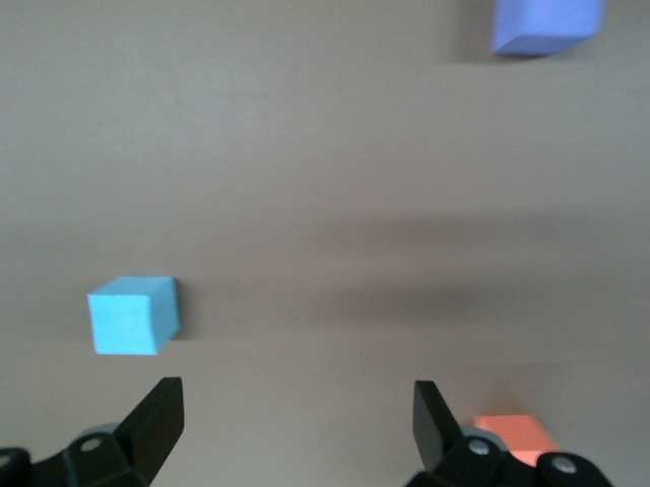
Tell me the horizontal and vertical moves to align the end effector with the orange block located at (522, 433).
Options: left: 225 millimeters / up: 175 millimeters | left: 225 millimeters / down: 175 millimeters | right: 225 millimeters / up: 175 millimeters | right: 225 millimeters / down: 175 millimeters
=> right: 225 millimeters / down: 175 millimeters
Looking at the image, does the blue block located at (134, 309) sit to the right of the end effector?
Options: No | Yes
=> No
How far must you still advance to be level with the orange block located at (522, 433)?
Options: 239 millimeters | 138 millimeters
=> 239 millimeters
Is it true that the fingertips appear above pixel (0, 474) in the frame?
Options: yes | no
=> yes
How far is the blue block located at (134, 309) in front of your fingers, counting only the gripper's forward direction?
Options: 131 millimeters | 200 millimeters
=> 200 millimeters
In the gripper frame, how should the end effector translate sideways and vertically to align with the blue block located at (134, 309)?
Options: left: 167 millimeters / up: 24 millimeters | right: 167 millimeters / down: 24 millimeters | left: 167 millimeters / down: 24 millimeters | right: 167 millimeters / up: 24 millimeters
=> left: 167 millimeters / down: 24 millimeters
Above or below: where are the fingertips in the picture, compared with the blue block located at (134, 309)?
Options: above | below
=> below
